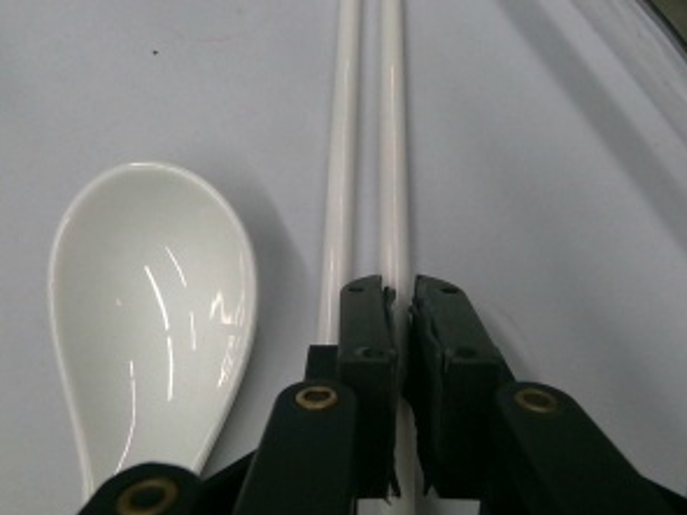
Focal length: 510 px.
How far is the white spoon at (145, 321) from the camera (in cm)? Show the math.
Actual size ≈ 4.7 cm
Endpoints: (54, 340), (255, 300)
Size in pixels = √((255 − 54)² + (340 − 300)²) = 205 px
Distance = focal length × actual size ÷ size in pixels = 510 × 4.7 ÷ 205 = 11.7 cm
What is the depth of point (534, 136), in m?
0.123
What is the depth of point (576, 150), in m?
0.121
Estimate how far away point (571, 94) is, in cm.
12.5
